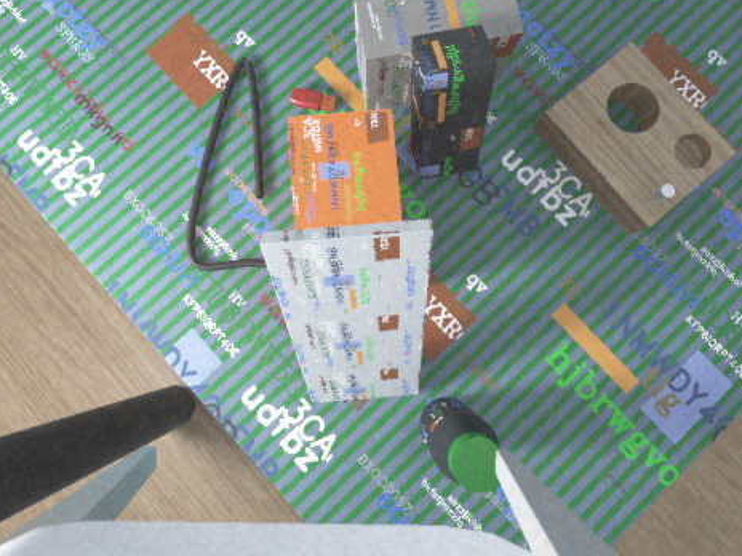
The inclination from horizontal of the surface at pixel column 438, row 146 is 68°.
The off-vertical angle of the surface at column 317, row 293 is 31°.
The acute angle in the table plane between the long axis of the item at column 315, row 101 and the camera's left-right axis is 13°.
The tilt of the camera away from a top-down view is 6°.
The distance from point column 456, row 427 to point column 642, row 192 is 235 mm.
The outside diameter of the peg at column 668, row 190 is 10 mm.
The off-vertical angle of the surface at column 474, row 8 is 90°.
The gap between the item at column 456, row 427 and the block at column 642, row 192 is 195 mm.
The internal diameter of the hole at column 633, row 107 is 42 mm.
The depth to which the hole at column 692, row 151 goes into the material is 12 mm.
